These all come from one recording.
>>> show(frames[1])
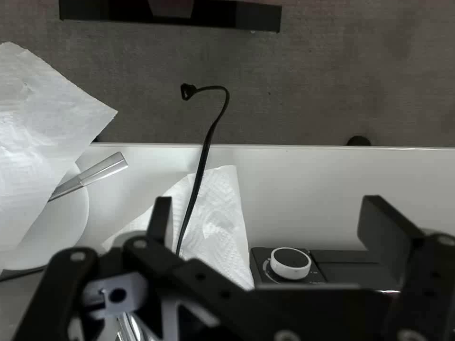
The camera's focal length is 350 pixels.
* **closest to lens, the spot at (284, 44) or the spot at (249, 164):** the spot at (249, 164)
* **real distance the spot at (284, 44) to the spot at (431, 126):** 628 mm
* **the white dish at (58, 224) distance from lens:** 395 mm
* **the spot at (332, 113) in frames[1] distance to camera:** 1262 mm
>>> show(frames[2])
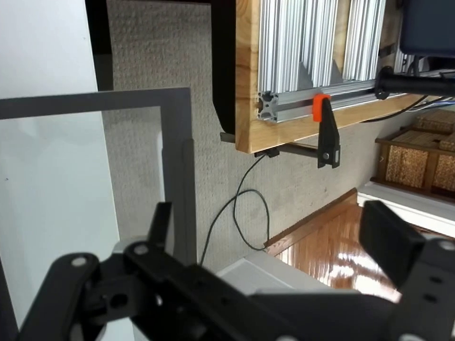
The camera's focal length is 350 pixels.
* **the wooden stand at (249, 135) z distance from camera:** 487 mm
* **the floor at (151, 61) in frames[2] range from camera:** 1133 mm
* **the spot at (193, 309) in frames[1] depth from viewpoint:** 83 mm
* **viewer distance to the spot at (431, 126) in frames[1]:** 1327 mm
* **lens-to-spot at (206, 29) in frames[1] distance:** 1120 mm
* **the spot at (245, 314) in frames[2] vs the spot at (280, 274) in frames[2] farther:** the spot at (280, 274) in frames[2]
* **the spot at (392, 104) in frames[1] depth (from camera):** 1282 mm
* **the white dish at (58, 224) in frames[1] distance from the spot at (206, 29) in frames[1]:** 901 mm
